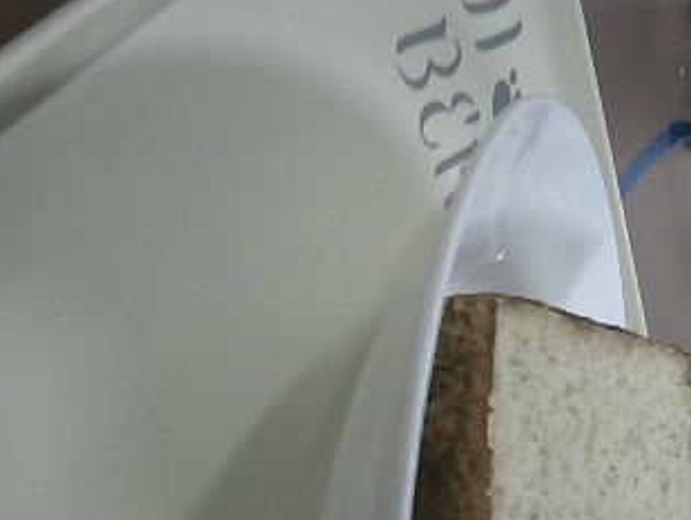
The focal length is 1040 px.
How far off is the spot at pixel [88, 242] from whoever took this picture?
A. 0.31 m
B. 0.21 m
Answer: B
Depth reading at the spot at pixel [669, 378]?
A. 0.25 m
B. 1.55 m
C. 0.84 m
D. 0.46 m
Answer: A
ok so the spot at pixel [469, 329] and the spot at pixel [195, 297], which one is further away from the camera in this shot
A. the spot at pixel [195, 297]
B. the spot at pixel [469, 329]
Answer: A
